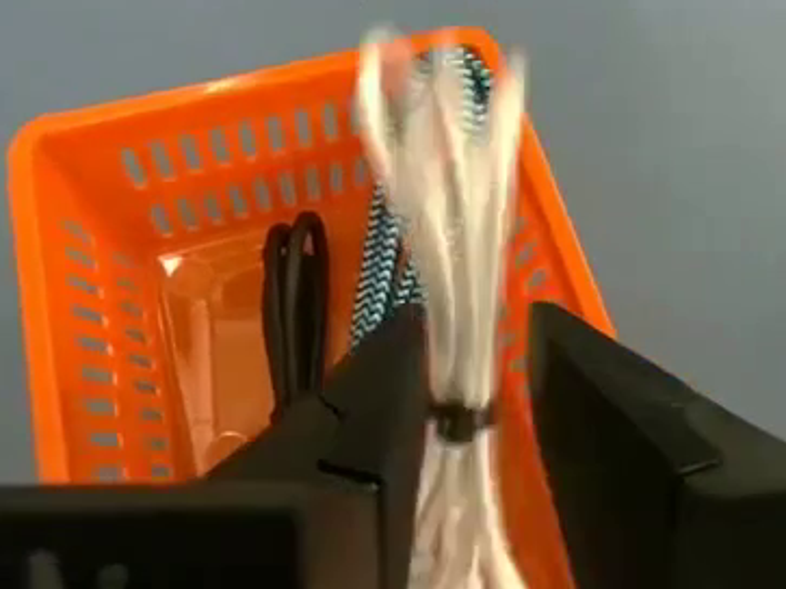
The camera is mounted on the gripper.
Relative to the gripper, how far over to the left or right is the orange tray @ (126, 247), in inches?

That's 3.3 in to the left.

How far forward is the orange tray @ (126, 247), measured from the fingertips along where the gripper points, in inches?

Still 2.6 in.

